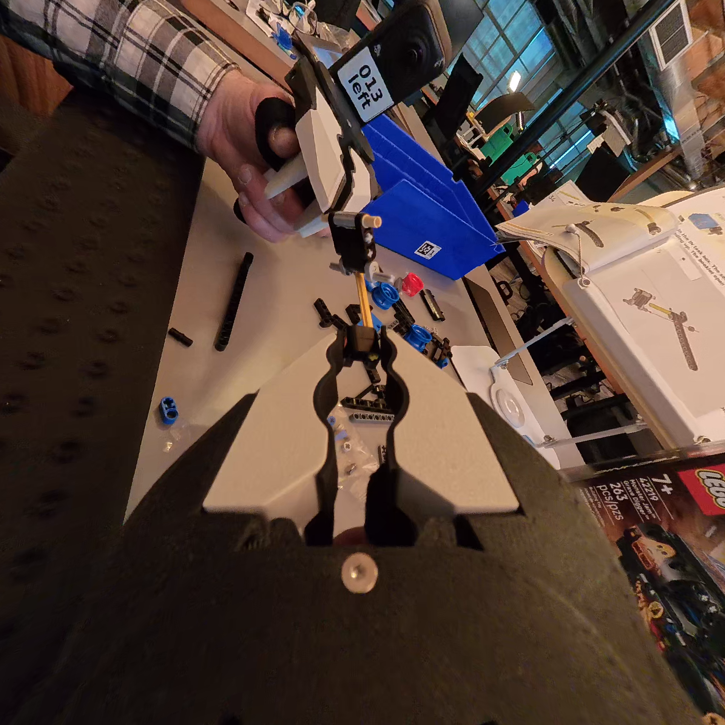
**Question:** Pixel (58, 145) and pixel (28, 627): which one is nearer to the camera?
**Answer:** Pixel (28, 627)

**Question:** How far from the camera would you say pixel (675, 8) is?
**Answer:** About 137.9 inches

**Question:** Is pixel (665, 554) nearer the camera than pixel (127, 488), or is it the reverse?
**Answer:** Pixel (127, 488)

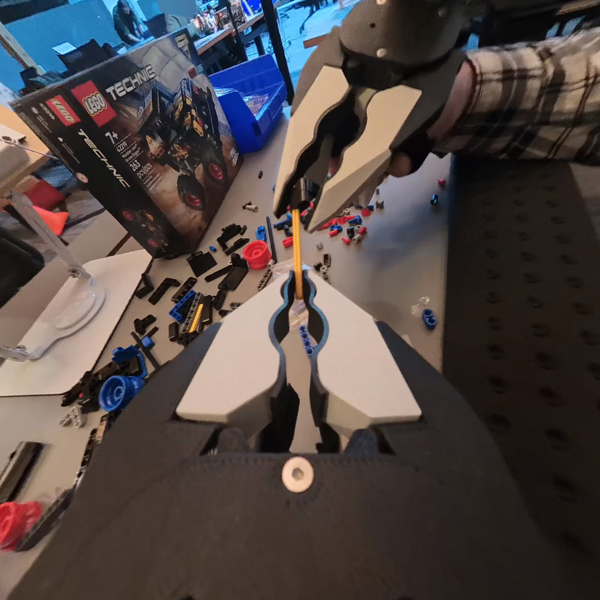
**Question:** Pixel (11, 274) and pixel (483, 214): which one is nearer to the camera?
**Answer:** Pixel (483, 214)

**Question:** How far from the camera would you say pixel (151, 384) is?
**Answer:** About 2.8 inches

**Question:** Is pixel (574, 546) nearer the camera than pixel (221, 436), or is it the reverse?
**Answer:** Pixel (221, 436)

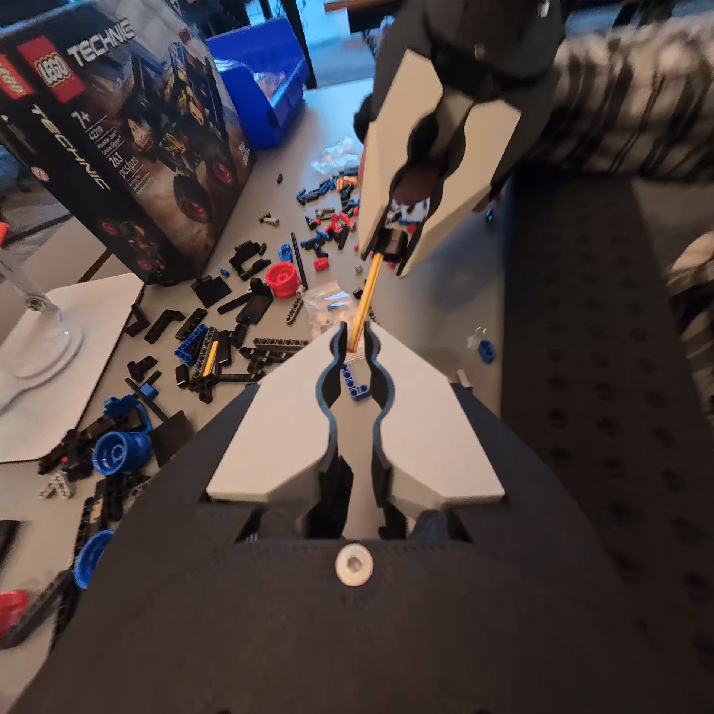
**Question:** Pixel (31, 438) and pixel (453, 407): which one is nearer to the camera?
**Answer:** Pixel (453, 407)

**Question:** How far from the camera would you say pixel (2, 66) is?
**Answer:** About 7.6 inches

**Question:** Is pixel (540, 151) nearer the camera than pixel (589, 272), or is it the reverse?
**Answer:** Pixel (589, 272)

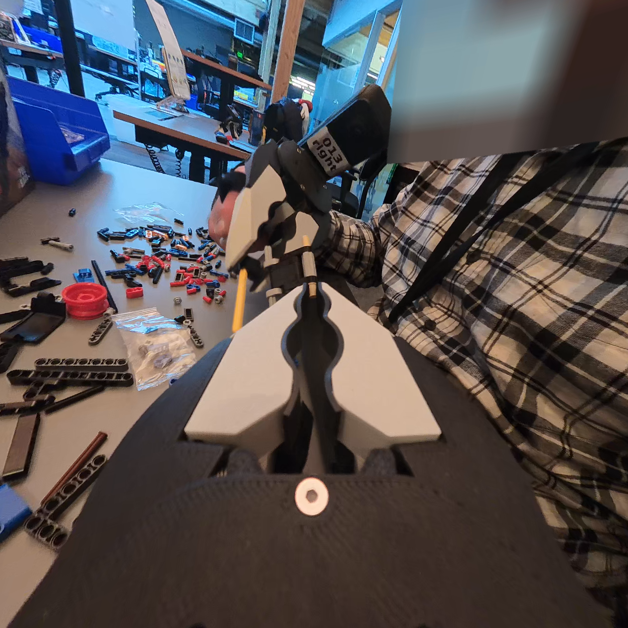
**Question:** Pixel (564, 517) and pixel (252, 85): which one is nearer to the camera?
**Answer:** Pixel (564, 517)

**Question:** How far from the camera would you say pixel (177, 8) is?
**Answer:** About 178.3 inches

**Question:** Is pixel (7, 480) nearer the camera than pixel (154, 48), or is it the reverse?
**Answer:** Pixel (7, 480)

